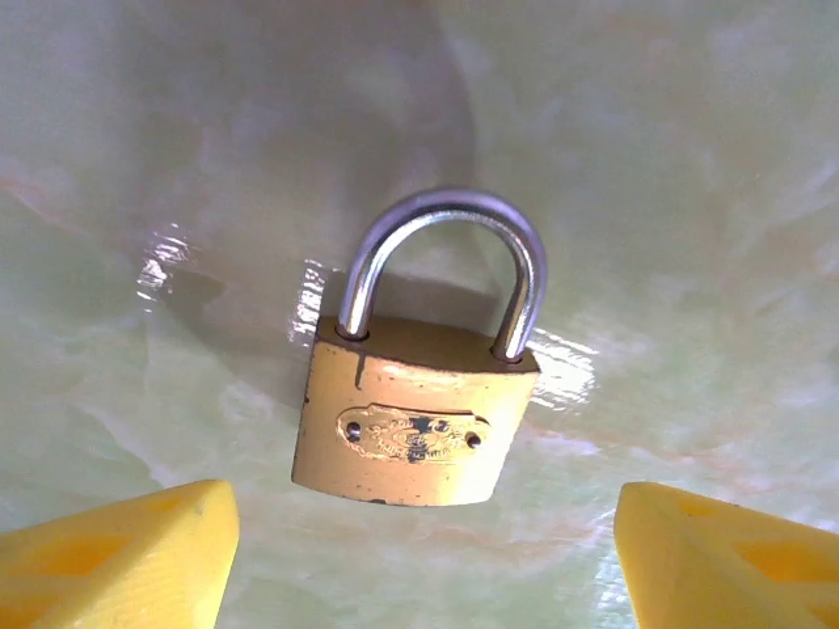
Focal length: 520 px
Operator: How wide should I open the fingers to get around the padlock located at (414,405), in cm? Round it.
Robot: It's about 5 cm across.
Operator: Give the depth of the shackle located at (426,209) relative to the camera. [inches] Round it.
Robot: The camera is 4 in from the shackle located at (426,209).
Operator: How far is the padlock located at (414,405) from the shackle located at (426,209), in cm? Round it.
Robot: I'd say 4 cm.
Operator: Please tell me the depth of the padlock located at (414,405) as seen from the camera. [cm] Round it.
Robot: 10 cm or so.
